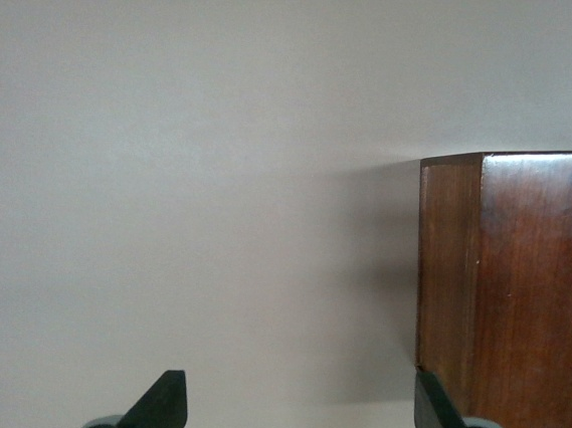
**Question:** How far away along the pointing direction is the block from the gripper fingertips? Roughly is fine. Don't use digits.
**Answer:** twenty-six centimetres

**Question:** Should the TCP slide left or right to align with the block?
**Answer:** right

